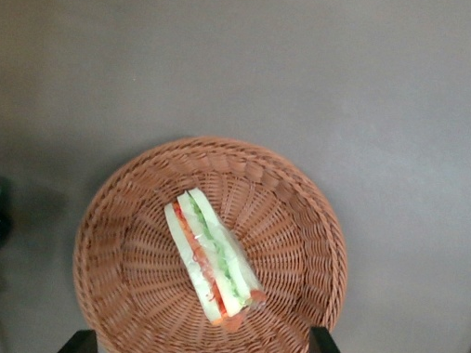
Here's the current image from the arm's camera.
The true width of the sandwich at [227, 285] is 5.6 centimetres.
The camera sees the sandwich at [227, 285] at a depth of 32.3 centimetres.
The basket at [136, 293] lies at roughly 43.6 centimetres from the camera.
